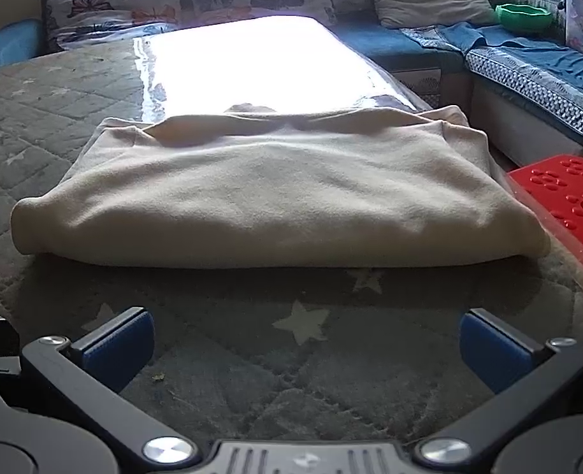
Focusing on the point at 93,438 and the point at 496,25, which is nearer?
the point at 93,438

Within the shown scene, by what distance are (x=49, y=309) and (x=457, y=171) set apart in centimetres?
22.4

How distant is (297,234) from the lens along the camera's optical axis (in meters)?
0.22

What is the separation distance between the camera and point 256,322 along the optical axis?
207 mm

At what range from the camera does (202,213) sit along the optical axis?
22.8cm

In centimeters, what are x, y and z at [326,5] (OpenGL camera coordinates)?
(15.2, 102.3, -192.2)

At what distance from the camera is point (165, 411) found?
0.558 feet

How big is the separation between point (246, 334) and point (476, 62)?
5.540 feet

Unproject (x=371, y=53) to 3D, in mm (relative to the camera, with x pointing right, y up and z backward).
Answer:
(288, 655, -1599)

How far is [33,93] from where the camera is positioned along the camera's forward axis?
0.49 meters

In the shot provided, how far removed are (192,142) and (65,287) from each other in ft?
0.44

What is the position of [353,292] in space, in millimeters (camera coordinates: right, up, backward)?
(29, -26, -220)

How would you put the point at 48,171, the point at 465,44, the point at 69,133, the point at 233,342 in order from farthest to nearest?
the point at 465,44
the point at 69,133
the point at 48,171
the point at 233,342

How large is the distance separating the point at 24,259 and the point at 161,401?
13.4 cm

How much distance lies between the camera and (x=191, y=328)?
0.20 m

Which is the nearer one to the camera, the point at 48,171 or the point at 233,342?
the point at 233,342

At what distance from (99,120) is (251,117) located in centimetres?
16.7

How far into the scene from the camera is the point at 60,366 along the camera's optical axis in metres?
0.08

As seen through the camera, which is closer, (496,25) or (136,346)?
(136,346)

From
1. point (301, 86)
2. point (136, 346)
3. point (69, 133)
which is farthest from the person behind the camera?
point (301, 86)

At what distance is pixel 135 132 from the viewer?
0.32m

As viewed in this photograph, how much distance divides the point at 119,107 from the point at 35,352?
15.13 inches

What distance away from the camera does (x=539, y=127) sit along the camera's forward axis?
1346 millimetres
